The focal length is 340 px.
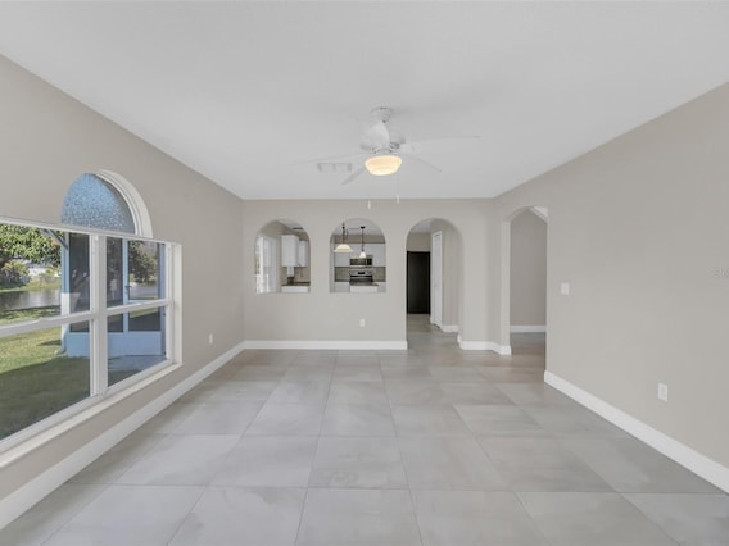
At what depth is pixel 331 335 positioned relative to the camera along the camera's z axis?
5.67 m

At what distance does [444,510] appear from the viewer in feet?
6.45

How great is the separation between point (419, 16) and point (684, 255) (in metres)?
2.41

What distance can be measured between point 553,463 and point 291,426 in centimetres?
201

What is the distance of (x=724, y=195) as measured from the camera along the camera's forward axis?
2.23 m

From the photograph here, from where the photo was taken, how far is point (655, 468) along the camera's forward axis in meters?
2.45

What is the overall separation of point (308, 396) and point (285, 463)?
1.23 m

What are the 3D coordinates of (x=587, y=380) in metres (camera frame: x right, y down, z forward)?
(2.19, 1.06, 3.50)

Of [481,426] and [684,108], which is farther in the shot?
[481,426]

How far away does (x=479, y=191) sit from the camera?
5115 mm

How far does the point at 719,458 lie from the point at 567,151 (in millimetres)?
2601

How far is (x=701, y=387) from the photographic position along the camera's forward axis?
2.37 metres

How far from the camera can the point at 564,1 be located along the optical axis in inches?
58.2

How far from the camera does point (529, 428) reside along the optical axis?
300 centimetres

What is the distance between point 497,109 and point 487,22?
95cm

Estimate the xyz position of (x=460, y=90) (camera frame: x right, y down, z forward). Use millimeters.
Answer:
(588, -1140, 2170)

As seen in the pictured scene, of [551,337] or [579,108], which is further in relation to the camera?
[551,337]

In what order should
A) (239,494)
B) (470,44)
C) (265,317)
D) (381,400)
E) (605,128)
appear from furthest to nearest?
(265,317) > (381,400) > (605,128) > (239,494) > (470,44)

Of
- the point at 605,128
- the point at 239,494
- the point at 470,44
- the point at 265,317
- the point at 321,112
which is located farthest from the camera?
the point at 265,317

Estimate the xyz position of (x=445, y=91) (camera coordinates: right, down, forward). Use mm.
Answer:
(502, -1139, 2178)

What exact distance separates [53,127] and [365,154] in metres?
2.26

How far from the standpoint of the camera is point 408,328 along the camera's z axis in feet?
25.7

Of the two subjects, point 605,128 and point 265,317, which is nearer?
point 605,128
